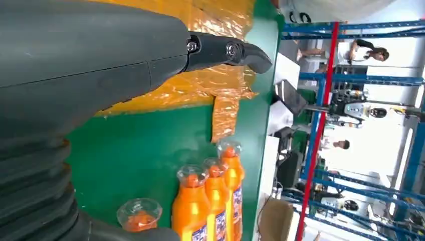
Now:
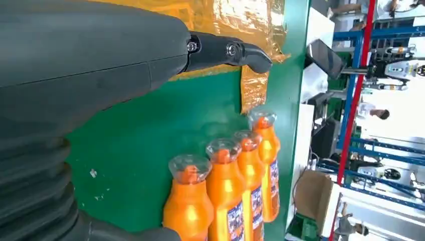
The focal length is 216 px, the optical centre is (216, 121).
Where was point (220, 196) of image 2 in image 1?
[187, 218]
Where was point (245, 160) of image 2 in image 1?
[211, 186]
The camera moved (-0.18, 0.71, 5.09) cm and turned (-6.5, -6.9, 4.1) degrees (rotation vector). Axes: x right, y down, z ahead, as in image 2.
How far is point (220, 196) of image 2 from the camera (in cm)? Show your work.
In image 1: (187, 218)
Lens distortion: small
With the camera's turn undone = (187, 218) rotated by (6.5, 6.9, -4.1) degrees = (220, 190)
Disparity in y = 190 - 196 = -6 px, too small to triangulate
Depth ≈ 36.0 cm
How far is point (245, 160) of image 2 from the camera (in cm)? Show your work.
In image 1: (211, 186)
Lens distortion: small
With the camera's turn undone = (211, 186) rotated by (6.5, 6.9, -4.1) degrees = (241, 160)
Disparity in x = 241 - 245 = -4 px, too small to triangulate
Depth ≈ 41.5 cm
